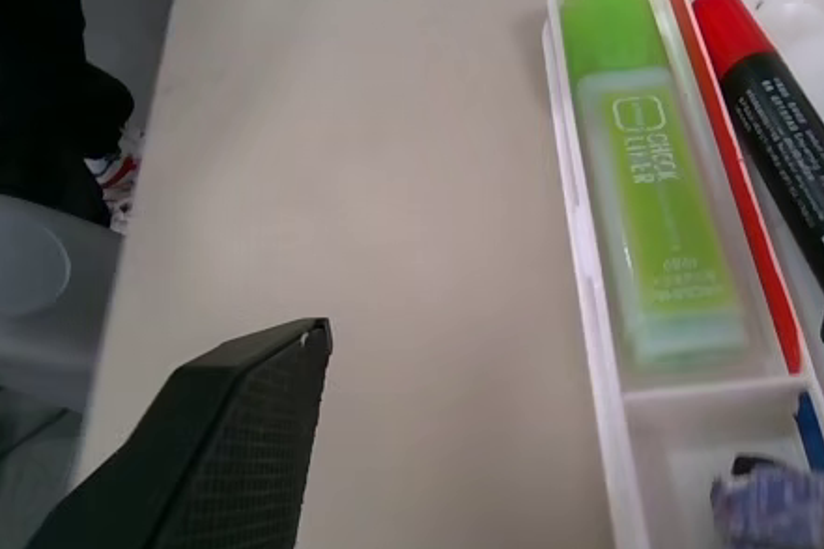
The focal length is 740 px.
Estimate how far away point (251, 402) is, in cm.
7.4
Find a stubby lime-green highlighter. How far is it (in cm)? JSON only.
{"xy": [669, 271], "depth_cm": 16.7}
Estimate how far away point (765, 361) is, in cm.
16.1
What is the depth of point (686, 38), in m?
0.210
